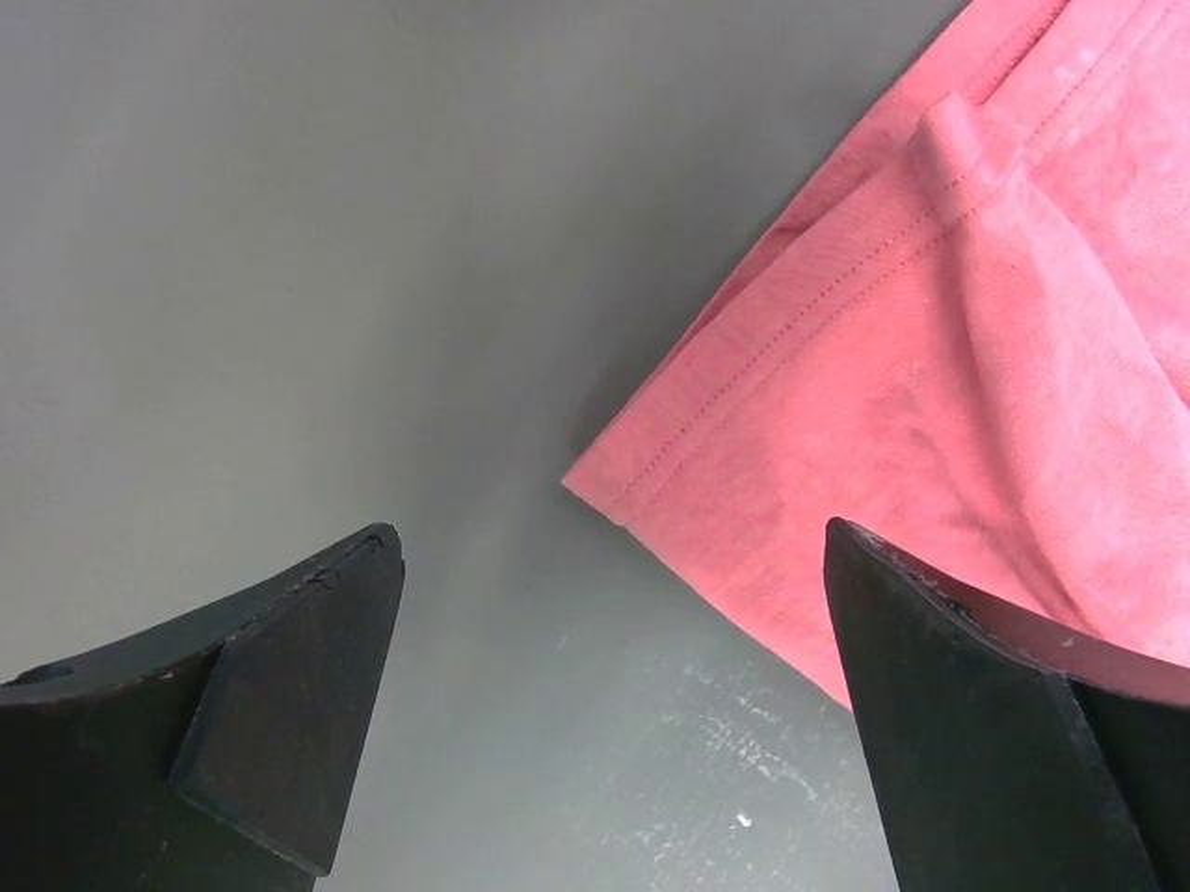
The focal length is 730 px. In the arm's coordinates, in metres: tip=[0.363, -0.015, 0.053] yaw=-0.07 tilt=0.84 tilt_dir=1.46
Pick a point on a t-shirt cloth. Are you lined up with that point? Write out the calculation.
T-shirt cloth: at (939, 361)
Spot straight below the gripper: (604, 520)
Offset right in the image ≈ 0.080 m
Offset up in the image ≈ 0.039 m
Image right, in the arm's axes = (cos(yaw), sin(yaw)) = (cos(-0.07), sin(-0.07)) = (0.998, -0.070)
Image up, in the arm's axes = (-sin(yaw), cos(yaw)) = (0.070, 0.998)
Move = offset right * image right + offset up * image up = 0.080 * (0.998, -0.070) + 0.039 * (0.070, 0.998) = (0.083, 0.033) m
Goal = tip + move = (0.363, -0.015) + (0.083, 0.033) = (0.446, 0.018) m
Distance to move = sqrt(0.083^2 + 0.033^2) = 0.089 m
Lined up (within 0.02 m)? 0.089 >= 0.02, so no
